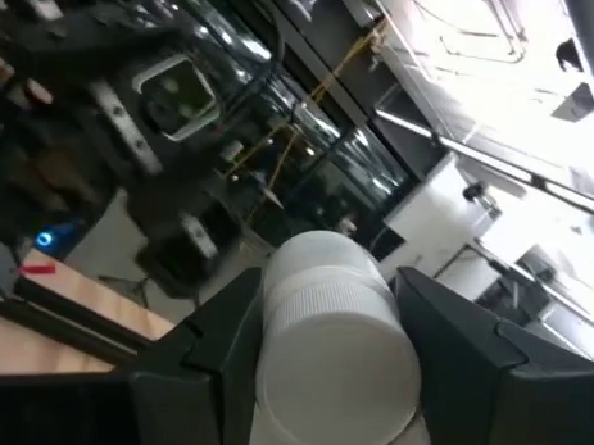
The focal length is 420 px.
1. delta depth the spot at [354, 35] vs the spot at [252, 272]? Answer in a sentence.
The additional distance from the camera to the spot at [354, 35], beyond the spot at [252, 272], is 418.8 cm.
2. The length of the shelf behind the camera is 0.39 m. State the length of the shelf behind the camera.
0.39 m
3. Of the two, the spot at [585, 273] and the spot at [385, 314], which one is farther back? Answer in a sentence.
Of the spot at [585, 273] and the spot at [385, 314], the more remote from the camera is the spot at [585, 273].
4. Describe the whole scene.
A tilted view from a gripper shows a white object with a ribbed rim held between black jaws. Behind it are blurry dark equipment, a light wooden surface and a large indoor space with dark windows. The upper right shows a bright white ceiling with pipes and light fixtures.
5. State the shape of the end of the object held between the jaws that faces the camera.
It is round.
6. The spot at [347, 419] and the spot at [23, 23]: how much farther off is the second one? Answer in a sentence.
The difference in camera distance, the spot at [23, 23] minus the spot at [347, 419], is 10.8 cm.
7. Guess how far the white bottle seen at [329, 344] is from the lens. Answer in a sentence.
The camera sees the white bottle seen at [329, 344] at a depth of 8.2 cm.
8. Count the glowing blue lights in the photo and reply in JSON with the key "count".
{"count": 1}
